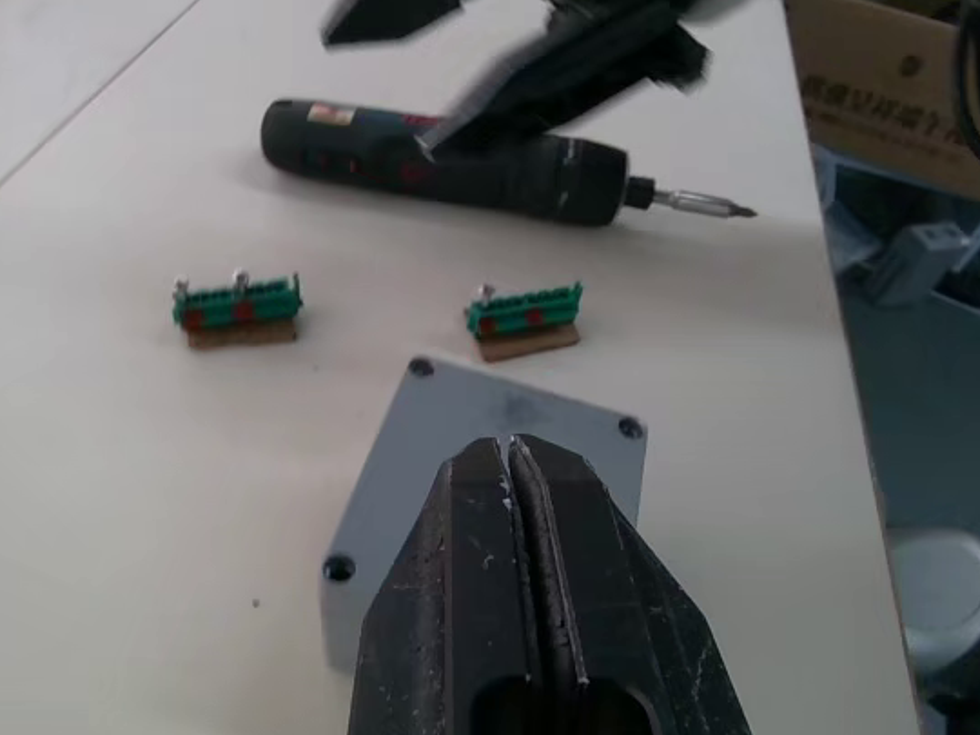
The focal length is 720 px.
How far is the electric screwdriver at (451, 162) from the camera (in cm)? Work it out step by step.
Actual span ≈ 22.8 cm
Edges: (262, 133), (745, 207)
Apparent span = √((745 - 262)² + (207 - 133)²) = 489 px
Depth = focal length · actual span / apparent span = 720 · 22.8 / 489 = 33.6 cm
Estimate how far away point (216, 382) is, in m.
0.260
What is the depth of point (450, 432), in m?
0.192
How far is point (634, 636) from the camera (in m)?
0.060
